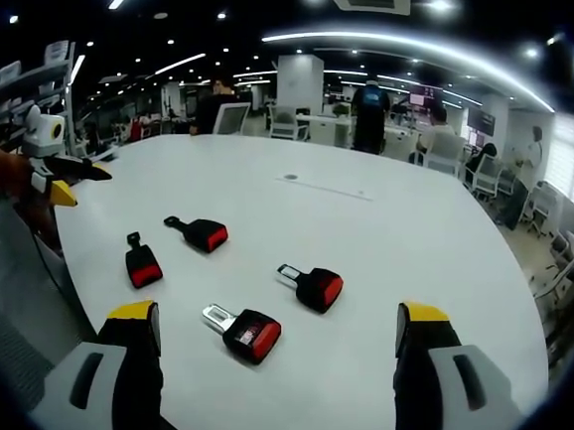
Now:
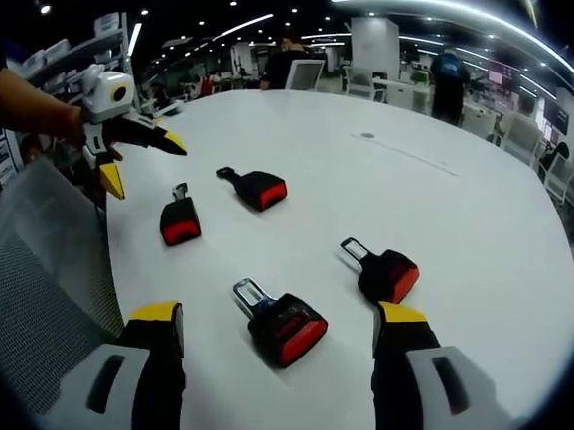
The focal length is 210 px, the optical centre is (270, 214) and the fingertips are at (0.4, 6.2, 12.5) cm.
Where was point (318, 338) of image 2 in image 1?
[277, 337]
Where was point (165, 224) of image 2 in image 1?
[132, 270]
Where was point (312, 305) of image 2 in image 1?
[266, 314]
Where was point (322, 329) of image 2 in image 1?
[278, 329]
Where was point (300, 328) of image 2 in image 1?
[262, 330]
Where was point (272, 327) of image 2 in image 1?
[242, 334]
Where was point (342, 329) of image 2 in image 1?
[291, 329]
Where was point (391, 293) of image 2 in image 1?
[323, 298]
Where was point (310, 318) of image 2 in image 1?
[268, 322]
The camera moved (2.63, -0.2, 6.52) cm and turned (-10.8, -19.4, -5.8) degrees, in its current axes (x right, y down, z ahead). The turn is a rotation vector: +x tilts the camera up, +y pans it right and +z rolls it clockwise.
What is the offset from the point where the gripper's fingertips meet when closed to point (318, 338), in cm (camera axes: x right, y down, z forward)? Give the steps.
In image 1: (277, 337)
Lens distortion: significant, but it mostly cancels in the depth
Corrected for the turn = (277, 337) rotated by (10.8, 19.4, 5.8) degrees = (337, 297)
Disparity in y = 297 - 338 = -41 px
Pixels from centre = 297 - 214 = 83 px
Depth = (focal length * move down - pixels from centre * move ahead) / disparity = (210 * (-0.2) - 83 * 6.52) / (-41) = (-42 - 541.16) / (-41) = -583.16 / (-41) = 14.2 cm
Right of the camera: about 3.8 cm
Down from the camera: about 9.8 cm
From the fingertips = (right, down, depth) - fingertips = (3.8, 9.8, 14.2) - (0.4, 6.2, 12.5) = (3.4, 3.6, 1.7) cm
If I closed now, would that point be between the fingertips? no
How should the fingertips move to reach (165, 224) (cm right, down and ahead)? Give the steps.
In image 1: (132, 270)
Lens distortion: too large to triangulate
Depth by eye: about 24.9 cm
Right of the camera: about -13.7 cm
Down from the camera: about 1.4 cm
From the fingertips = (right, down, depth) - fingertips = (-13.7, 1.4, 24.9) - (0.4, 6.2, 12.5) = (-14.1, -4.8, 12.4) cm
If I closed now, would that point be between the fingertips? no
